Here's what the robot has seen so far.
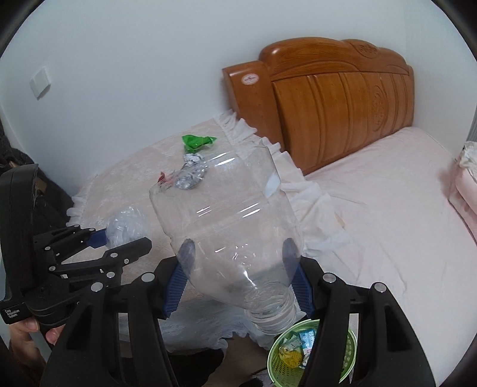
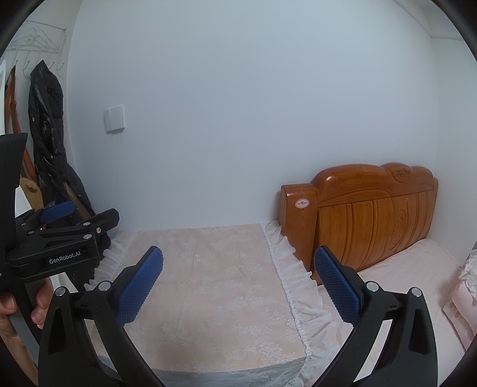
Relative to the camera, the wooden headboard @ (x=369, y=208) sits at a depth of 702 millimetres.
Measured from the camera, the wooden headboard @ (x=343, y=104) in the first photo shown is 608 millimetres away.
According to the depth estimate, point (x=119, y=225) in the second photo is 724 millimetres from the camera.
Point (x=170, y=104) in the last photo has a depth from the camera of 546 millimetres.
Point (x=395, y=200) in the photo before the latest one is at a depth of 584 millimetres.
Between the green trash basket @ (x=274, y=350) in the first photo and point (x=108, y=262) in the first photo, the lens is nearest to point (x=108, y=262) in the first photo.
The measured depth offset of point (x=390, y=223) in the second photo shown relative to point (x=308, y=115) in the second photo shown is 114 millimetres.
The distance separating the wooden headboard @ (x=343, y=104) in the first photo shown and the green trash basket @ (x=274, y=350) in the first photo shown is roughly 916 millimetres.
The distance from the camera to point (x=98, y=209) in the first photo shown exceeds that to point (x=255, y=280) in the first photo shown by 368 millimetres.
